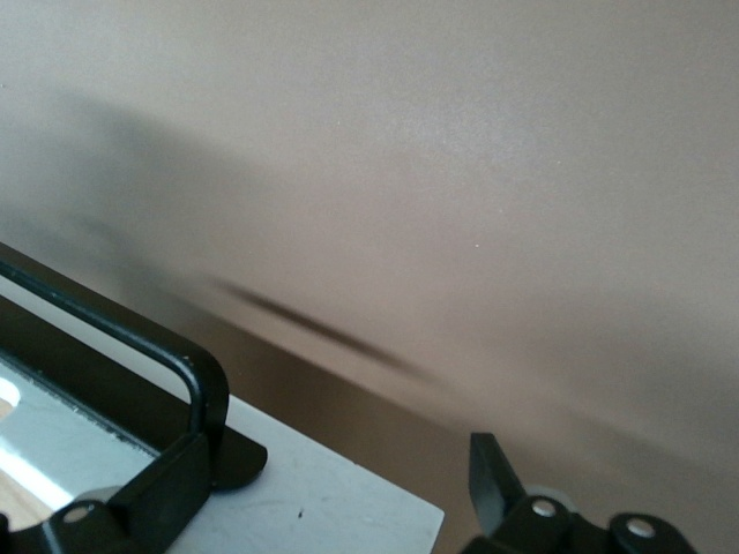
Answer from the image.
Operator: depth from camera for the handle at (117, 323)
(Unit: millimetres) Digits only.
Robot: 141
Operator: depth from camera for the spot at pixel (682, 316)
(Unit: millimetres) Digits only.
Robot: 223
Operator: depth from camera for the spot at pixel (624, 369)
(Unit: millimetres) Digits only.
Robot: 236
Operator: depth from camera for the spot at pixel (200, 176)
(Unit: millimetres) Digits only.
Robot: 328
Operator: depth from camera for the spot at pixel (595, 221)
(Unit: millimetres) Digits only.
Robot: 233
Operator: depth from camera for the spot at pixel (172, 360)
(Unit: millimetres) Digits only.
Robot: 135
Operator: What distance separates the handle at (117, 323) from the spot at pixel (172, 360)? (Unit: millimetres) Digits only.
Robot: 24
